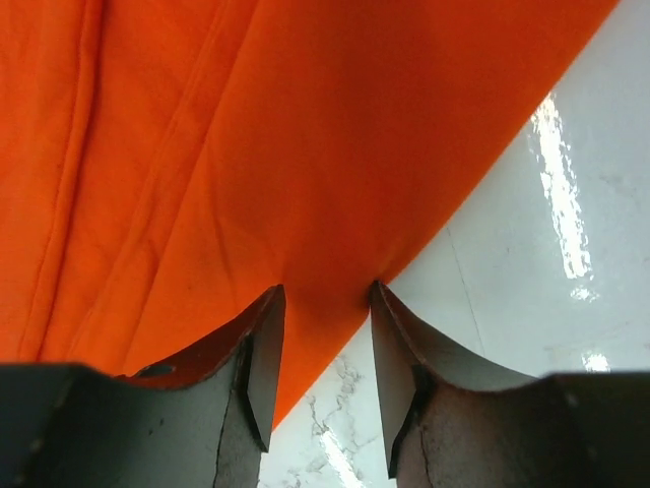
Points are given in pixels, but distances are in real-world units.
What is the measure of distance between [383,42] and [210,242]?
0.299ft

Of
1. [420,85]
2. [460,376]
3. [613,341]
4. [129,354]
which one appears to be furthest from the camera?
[129,354]

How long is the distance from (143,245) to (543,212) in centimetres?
15.1

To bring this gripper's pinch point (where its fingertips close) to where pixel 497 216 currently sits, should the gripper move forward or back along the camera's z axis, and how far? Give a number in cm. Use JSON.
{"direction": "back", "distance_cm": 1.9}

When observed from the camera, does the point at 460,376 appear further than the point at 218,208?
No

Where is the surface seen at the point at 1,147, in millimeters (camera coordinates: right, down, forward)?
(-135, -40, 162)

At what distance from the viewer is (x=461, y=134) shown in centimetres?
11.8

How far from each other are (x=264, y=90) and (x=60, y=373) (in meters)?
0.11

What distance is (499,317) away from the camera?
0.14m

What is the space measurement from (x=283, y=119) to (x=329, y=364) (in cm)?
10.4

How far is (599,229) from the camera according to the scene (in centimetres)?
12.4

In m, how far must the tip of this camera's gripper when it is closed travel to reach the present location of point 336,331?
0.02

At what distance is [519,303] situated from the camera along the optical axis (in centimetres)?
14.0

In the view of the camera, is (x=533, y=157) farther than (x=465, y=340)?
No

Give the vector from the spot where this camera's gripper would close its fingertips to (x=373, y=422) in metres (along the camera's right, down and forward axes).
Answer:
(0.021, 0.062, 0.031)

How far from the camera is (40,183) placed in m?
0.16

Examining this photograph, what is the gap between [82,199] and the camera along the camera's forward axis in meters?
0.16

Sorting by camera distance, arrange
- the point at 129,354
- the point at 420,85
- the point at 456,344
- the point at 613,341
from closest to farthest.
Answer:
the point at 456,344 < the point at 420,85 < the point at 613,341 < the point at 129,354

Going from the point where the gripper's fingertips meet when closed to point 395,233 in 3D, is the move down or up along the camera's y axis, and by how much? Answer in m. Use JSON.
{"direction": "up", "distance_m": 0.023}

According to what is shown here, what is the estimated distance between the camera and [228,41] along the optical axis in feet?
0.41

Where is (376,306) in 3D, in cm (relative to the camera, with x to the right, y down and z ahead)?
(1.5, 2.0, 12.8)

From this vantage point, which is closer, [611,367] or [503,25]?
[503,25]

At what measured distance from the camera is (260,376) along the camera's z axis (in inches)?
3.69

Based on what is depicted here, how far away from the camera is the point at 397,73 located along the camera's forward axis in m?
0.11

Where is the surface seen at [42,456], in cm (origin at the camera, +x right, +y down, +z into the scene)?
(-2.2, 1.6, 3.0)

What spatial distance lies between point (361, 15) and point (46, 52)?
4.47 inches

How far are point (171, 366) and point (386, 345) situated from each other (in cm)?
5.5
